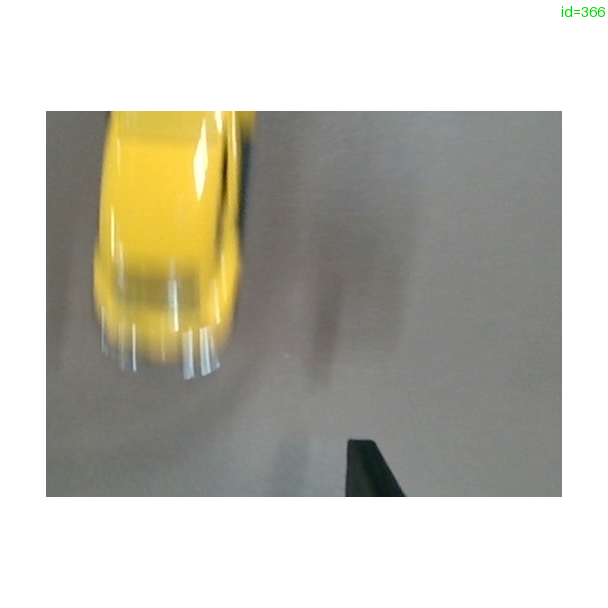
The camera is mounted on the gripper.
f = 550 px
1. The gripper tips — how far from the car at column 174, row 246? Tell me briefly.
Around 6.4 centimeters to the car at column 174, row 246.
